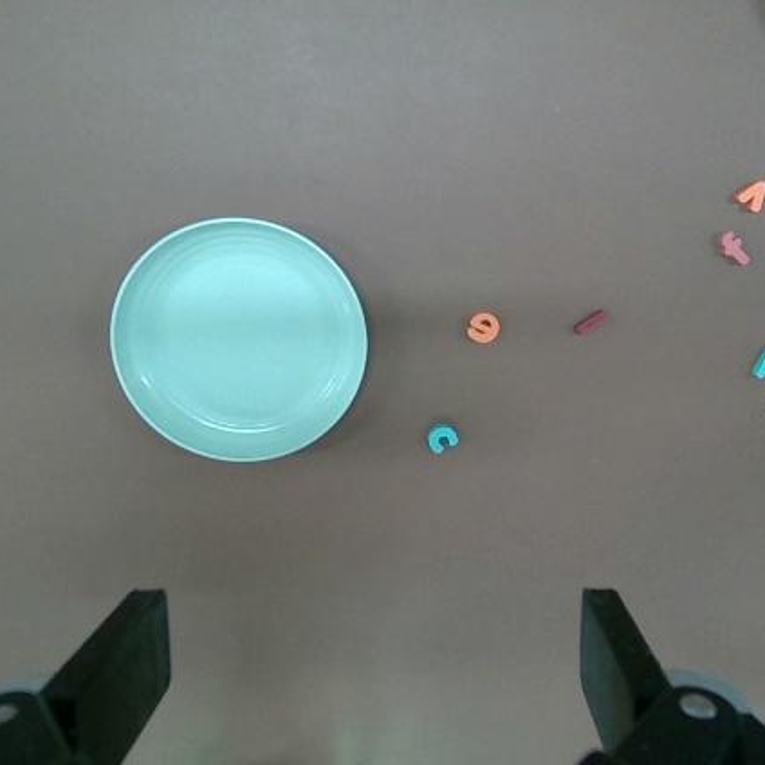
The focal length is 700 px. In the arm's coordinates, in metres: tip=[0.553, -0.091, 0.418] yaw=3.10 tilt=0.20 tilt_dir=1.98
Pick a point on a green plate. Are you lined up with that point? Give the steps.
Green plate: at (237, 322)
Spot straight below the gripper: (360, 278)
Error right in the image ≈ -0.102 m
Error up in the image ≈ -0.030 m
Image right, in the arm's axes = (cos(yaw), sin(yaw)) = (cos(3.10), sin(3.10)) = (-0.999, 0.042)
Image up, in the arm's axes = (-sin(yaw), cos(yaw)) = (-0.042, -0.999)
Move = error right · image right + error up · image up = -0.102 · (-0.999, 0.042) + (-0.030) · (-0.042, -0.999) = (0.103, 0.026) m
Goal = tip + move = (0.553, -0.091) + (0.103, 0.026) = (0.656, -0.065) m
Distance to move = √(0.103² + 0.026²) = 0.106 m
Lined up (within 0.02 m)? 0.106 ≥ 0.02, so no
